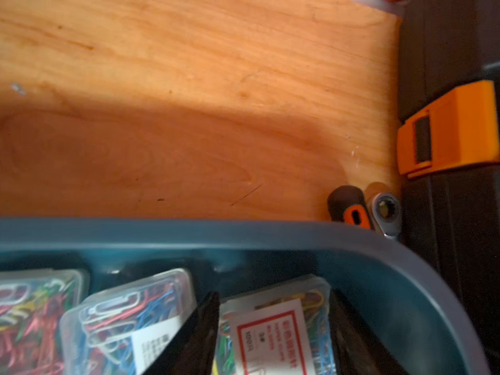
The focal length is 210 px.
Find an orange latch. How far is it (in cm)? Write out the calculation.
Position in the image: (449, 130)
Edge pixels: (440, 96), (453, 168)
Size in pixels = √((453 − 440)² + (168 − 96)²) = 73 px
Physical size ≈ 3.6 cm
Distance from the camera = focal length × physical size / size in pixels = 210 × 3.6 / 73 = 10.4 cm
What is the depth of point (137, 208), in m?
0.126
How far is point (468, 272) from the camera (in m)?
0.094
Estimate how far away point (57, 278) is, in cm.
9.9
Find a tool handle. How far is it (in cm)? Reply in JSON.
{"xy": [347, 205], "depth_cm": 12.6}
